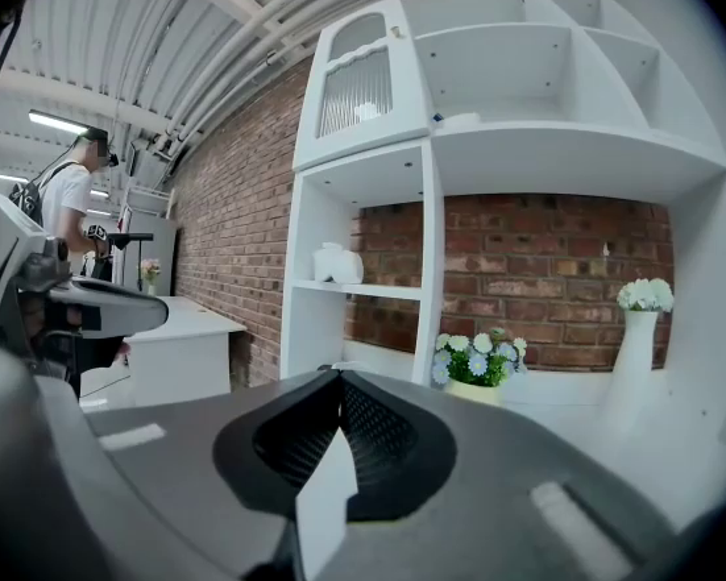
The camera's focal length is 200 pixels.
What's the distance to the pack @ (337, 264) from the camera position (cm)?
About 32.5 centimeters.

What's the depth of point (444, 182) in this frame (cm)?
Around 40.8 centimeters.

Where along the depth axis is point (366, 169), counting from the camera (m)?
That's 0.349 meters.

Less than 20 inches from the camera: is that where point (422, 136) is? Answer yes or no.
Yes.

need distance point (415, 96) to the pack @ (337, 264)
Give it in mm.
Somewhere around 324 millimeters.

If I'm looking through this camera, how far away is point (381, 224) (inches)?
That's 24.6 inches.

